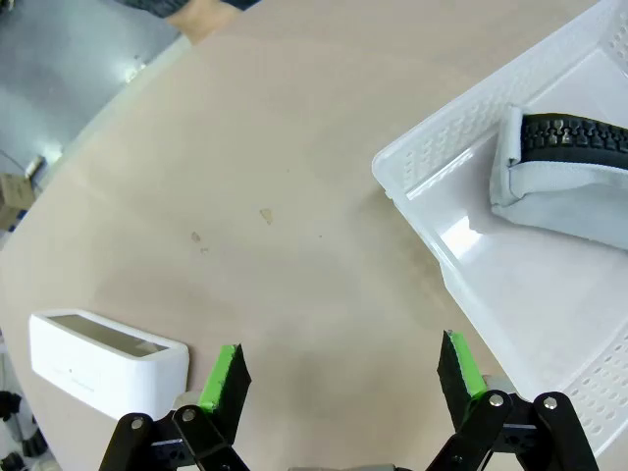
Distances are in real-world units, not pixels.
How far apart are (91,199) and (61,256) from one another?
0.226ft

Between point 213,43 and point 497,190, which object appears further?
point 213,43

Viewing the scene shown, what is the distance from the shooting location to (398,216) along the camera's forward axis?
0.241 meters

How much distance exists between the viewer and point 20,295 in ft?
0.992

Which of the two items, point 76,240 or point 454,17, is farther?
point 76,240

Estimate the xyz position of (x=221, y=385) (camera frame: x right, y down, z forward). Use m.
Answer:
(-0.033, 0.044, 0.109)

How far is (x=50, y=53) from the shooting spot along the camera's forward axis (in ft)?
3.157

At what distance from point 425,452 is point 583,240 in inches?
7.69

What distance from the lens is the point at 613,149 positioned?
0.459 feet

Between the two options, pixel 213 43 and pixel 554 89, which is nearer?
pixel 554 89

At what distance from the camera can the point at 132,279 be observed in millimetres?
273

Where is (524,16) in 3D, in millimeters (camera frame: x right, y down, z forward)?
(188, -219, 237)

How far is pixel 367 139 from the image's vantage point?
9.86 inches

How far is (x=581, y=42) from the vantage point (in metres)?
0.186

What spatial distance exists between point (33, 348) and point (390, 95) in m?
0.345

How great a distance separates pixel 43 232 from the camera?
301mm

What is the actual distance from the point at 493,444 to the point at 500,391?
2.4 cm
